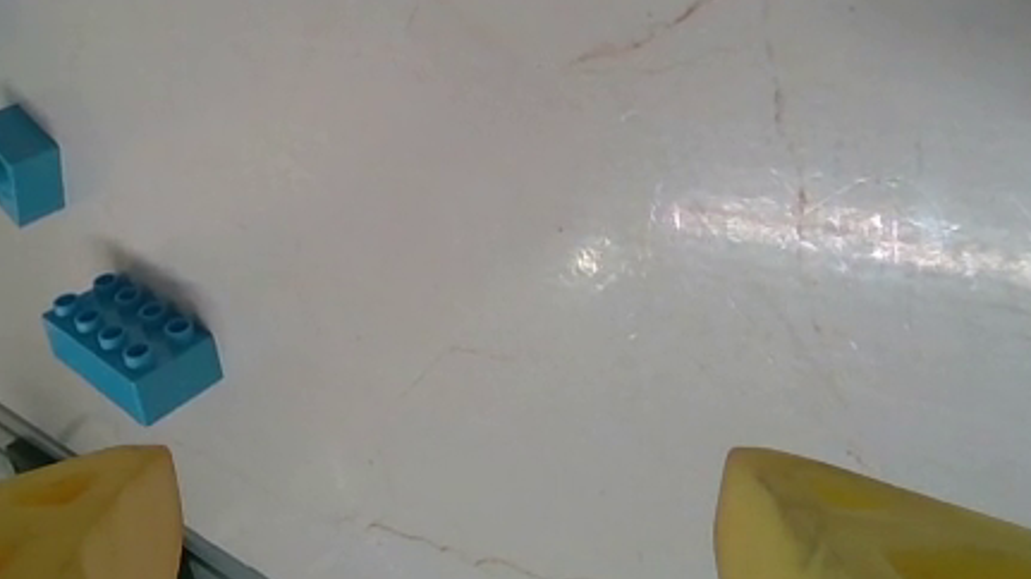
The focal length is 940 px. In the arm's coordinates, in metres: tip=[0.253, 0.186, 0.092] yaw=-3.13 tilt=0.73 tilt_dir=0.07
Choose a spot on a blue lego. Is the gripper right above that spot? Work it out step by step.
Blue lego: pixel (118, 336)
Where the gripper would land: (795, 184)
Offset right in the picture ≈ -0.203 m
Offset up in the picture ≈ -0.131 m
Picture right, in the arm's axes = (cos(yaw), sin(yaw)) = (cos(-3.13), sin(-3.13)) = (-1.000, -0.012)
Picture up, in the arm's axes = (-sin(yaw), cos(yaw)) = (0.012, -1.000)
Move = offset right × picture right + offset up × picture up = -0.203 × (-1.000, -0.012) + (-0.131) × (0.012, -1.000) = (0.201, 0.133) m
Goal = tip + move = (0.253, 0.186) + (0.201, 0.133) = (0.454, 0.319) m
Length of the move = √(0.201² + 0.133²) = 0.241 m
Lined up (within 0.02 m)? 0.241 ≥ 0.02, so no
